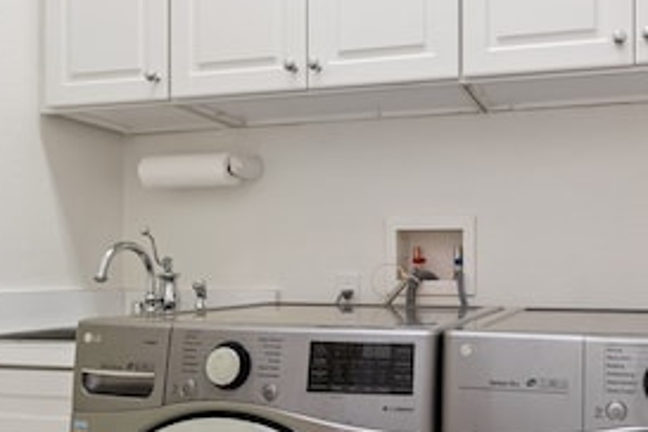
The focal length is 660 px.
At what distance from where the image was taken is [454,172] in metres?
1.90

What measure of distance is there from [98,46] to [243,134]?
46 centimetres

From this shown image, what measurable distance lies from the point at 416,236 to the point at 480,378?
0.98 metres

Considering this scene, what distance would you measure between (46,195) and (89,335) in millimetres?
886

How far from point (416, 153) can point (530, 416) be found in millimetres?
1126

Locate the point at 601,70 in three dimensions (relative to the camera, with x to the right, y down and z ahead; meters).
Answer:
(0.64, -0.34, 1.44)

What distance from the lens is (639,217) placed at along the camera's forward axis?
1.66 metres

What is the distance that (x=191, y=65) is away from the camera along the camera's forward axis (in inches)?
74.3

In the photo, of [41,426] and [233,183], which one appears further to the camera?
[233,183]

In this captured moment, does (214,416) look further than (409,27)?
No

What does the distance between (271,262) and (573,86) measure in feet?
3.47

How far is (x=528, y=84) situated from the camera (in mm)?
1602

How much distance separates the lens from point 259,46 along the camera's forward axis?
1804 millimetres

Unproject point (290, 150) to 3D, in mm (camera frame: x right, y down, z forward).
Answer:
(-84, -197, 2136)

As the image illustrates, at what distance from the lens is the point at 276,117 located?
211 cm

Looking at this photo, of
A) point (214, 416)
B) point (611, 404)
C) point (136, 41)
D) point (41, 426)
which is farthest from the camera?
point (136, 41)

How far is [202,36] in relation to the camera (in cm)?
187

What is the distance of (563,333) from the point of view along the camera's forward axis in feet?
3.18

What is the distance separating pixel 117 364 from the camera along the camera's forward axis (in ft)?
4.19

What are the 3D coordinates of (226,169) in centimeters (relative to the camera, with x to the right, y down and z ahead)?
(-27, -13, 209)

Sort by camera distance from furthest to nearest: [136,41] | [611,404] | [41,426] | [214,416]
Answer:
[136,41]
[41,426]
[214,416]
[611,404]

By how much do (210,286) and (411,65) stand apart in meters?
1.01

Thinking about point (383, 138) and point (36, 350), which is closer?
point (36, 350)
